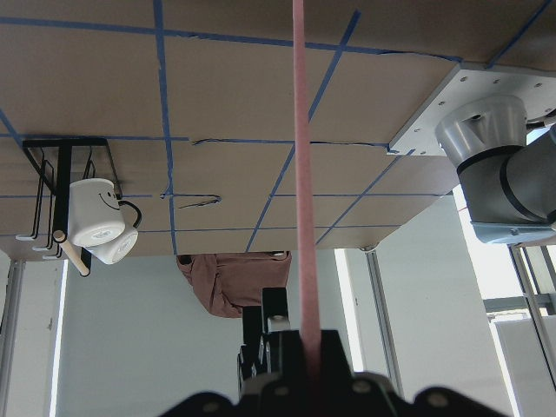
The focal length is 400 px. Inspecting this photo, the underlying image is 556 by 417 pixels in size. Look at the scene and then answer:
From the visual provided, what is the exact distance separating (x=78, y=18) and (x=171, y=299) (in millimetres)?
2031

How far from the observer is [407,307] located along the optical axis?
2.546 meters

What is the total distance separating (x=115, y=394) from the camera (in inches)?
82.88

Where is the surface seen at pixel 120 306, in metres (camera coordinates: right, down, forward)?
(-0.889, 0.545, 2.252)

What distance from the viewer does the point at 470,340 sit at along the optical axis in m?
2.541

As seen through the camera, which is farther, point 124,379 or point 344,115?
point 124,379

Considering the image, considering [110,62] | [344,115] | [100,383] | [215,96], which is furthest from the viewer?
[100,383]

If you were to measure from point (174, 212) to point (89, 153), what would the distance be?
0.332 meters

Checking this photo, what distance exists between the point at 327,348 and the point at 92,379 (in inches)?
93.04

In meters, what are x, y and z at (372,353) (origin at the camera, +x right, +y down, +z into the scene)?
(0.533, 0.835, 2.332)

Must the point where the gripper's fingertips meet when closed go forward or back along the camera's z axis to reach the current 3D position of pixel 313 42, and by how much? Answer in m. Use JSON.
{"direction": "forward", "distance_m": 0.372}

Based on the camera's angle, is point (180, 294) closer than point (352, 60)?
No

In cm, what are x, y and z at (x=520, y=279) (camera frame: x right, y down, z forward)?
(94.0, 27.6, 157.2)

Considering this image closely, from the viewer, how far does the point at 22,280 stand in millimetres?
1219

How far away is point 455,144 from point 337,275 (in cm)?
187.3

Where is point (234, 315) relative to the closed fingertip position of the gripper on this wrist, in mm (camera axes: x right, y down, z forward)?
(-266, 552, 2138)

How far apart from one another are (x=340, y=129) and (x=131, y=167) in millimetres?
406

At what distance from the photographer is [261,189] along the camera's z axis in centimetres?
94.2

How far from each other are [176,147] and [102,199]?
159 millimetres

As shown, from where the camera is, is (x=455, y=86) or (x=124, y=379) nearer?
(x=455, y=86)

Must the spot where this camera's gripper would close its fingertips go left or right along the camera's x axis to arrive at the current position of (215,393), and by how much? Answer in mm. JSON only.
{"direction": "left", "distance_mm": 29}

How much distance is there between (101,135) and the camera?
2.221 feet

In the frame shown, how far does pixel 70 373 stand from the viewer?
2100mm

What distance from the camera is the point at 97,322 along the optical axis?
7.228 ft

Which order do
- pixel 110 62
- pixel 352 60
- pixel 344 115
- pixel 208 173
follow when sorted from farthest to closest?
pixel 208 173 → pixel 344 115 → pixel 352 60 → pixel 110 62

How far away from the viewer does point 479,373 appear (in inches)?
97.82

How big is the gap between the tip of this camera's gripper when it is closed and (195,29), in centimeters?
44.8
